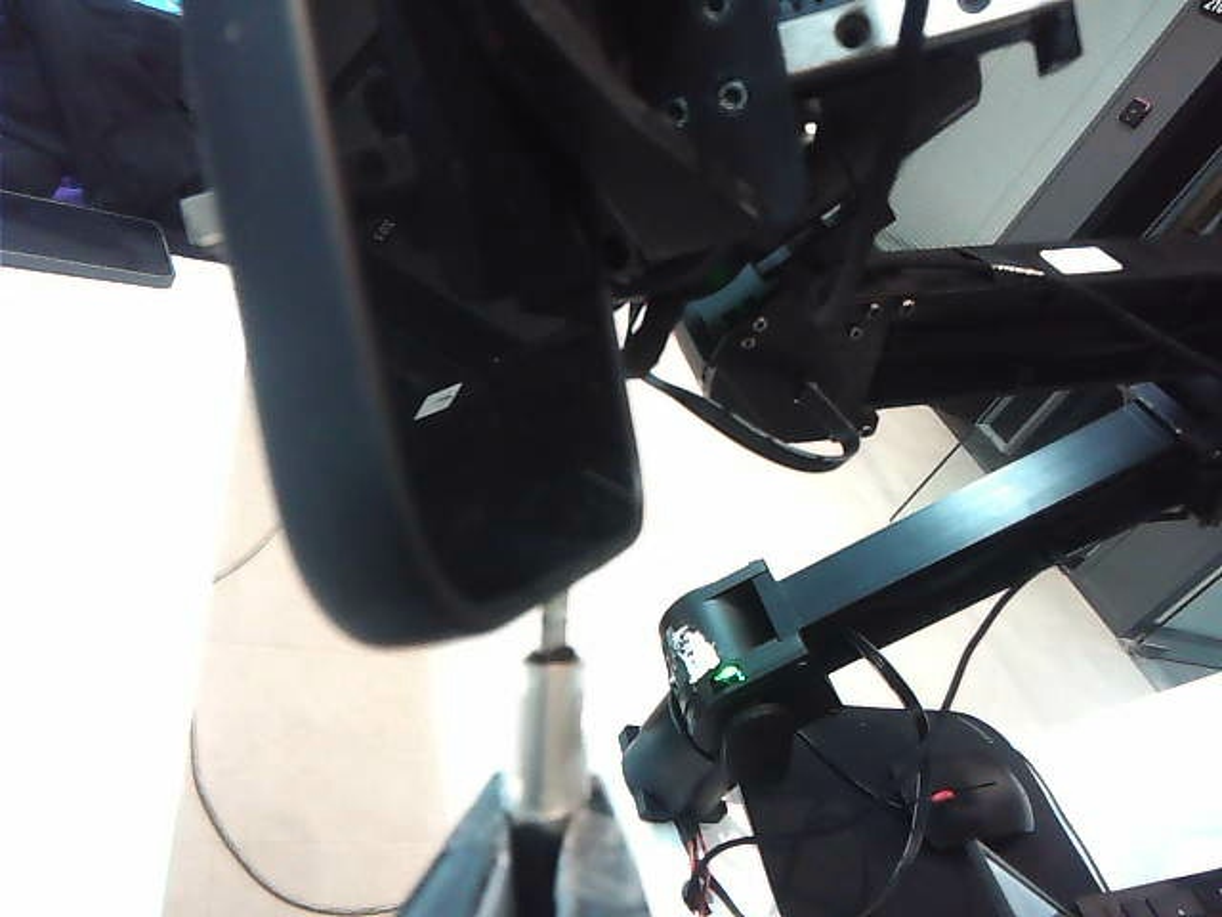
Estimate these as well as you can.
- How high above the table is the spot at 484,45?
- ~14.1 inches
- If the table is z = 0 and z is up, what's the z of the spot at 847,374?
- ~11.2 inches
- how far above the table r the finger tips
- ~11.9 inches
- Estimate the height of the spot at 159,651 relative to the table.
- ~0.0 inches
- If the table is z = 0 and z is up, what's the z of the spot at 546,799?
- ~12.2 inches
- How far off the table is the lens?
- ~15.1 inches
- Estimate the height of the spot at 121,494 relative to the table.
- ~0.0 inches
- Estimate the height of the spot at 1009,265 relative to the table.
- ~13.1 inches
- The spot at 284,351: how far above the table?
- ~13.7 inches
